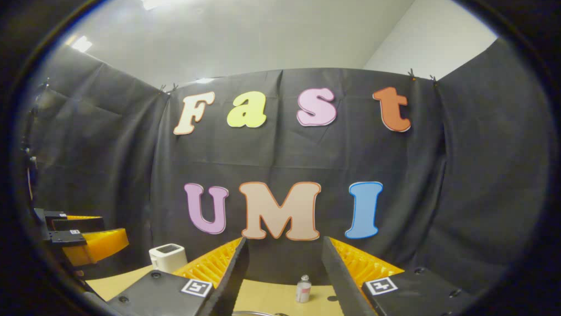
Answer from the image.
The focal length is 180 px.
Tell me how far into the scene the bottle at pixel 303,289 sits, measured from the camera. 20.9 in
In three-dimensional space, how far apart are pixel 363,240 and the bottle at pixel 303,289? 14.7 in
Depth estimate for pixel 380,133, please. 29.9 in
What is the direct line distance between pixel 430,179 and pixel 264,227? 34.6 in
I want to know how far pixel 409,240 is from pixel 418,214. 6.2 in
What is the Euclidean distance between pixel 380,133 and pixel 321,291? 37.3 in
